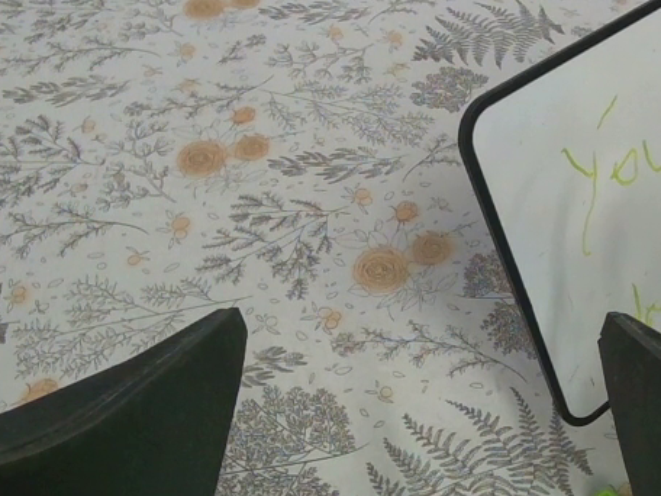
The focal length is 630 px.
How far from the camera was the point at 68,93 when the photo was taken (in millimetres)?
587

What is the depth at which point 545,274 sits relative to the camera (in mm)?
314

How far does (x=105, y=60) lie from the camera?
609 mm

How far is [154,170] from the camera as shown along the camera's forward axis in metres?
0.527

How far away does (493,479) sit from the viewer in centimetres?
36.2

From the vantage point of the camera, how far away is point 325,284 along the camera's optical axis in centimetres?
45.1

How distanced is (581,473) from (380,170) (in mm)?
271

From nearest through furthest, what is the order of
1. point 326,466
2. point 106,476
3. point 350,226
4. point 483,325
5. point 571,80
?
point 106,476 < point 571,80 < point 326,466 < point 483,325 < point 350,226

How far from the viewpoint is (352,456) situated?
1.252 ft

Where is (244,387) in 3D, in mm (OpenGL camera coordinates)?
(-53, -90, -414)

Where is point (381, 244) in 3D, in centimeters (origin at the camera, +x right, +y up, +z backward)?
(4.0, 0.3, -46.5)

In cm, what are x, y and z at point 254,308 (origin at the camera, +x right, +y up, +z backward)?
(-5.0, -4.2, -44.6)

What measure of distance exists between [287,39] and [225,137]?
132 mm

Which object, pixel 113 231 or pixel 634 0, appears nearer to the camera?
pixel 113 231

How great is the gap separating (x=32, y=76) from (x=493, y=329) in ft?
1.533

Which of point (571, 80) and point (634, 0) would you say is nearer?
point (571, 80)

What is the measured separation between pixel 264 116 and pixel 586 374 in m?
0.344

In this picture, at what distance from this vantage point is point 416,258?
454 millimetres

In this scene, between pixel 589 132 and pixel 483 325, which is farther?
pixel 483 325

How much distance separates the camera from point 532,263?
12.17 inches

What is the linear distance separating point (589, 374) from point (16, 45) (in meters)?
0.584

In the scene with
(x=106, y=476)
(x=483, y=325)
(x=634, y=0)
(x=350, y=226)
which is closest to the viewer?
(x=106, y=476)

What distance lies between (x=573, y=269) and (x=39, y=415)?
284mm
